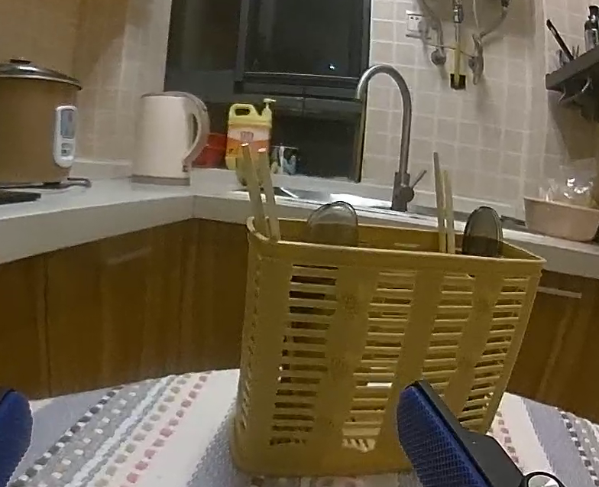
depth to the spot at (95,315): 0.664 m
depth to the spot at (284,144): 1.582 m
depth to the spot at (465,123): 1.412 m
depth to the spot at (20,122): 0.738 m
